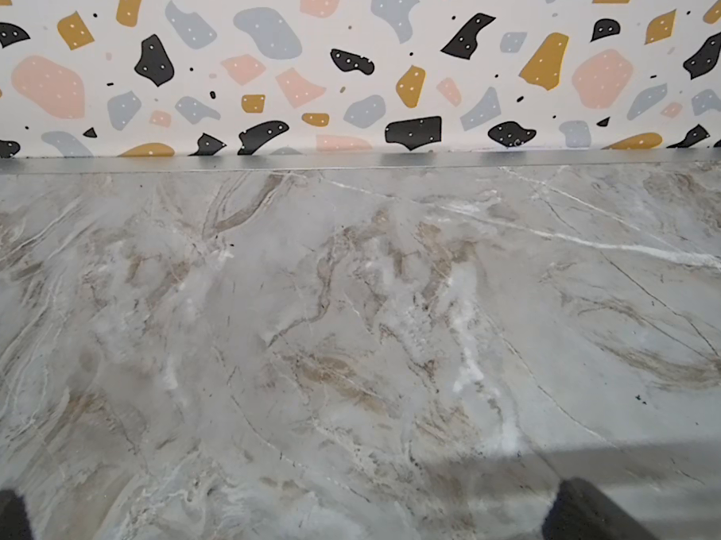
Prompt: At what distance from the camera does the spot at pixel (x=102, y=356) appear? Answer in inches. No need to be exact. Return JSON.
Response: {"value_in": 14}

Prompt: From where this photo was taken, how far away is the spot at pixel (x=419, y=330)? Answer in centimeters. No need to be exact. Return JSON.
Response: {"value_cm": 40}

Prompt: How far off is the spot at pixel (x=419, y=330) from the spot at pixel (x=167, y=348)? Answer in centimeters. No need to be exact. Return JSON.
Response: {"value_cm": 18}

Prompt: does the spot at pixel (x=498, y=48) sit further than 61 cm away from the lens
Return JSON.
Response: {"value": false}

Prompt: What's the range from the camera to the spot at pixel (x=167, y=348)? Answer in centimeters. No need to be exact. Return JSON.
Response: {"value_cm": 36}

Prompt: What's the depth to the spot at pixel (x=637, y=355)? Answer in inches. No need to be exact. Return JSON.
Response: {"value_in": 16}

